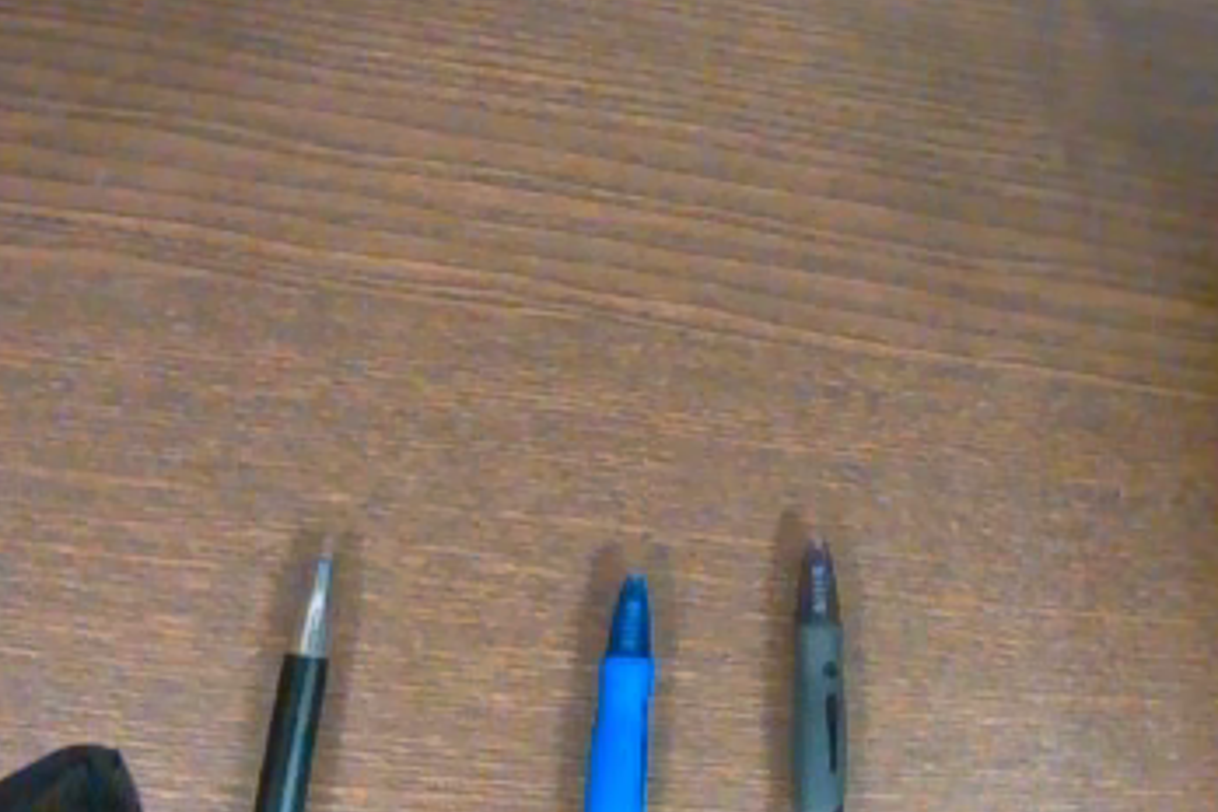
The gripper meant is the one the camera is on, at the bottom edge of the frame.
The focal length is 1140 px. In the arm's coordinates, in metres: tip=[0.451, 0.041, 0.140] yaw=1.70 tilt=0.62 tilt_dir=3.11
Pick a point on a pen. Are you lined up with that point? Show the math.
Pen: at (628, 666)
Going straight down, the gripper lands at: (623, 672)
Offset right in the picture ≈ 0.001 m
Offset up in the picture ≈ 0.002 m
Picture right, in the arm's axes = (cos(yaw), sin(yaw)) = (cos(1.70), sin(1.70)) = (-0.129, 0.992)
Picture up, in the arm's axes = (-sin(yaw), cos(yaw)) = (-0.992, -0.129)
Move = offset right * picture right + offset up * picture up = 0.001 * (-0.129, 0.992) + 0.002 * (-0.992, -0.129) = (-0.002, 0.001) m
New position = tip + move = (0.451, 0.041) + (-0.002, 0.001) = (0.449, 0.042) m
Length of the move = sqrt((-0.002)^2 + 0.001^2) = 0.002 m
Lined up (within 0.02 m)? 0.002 < 0.02, so yes
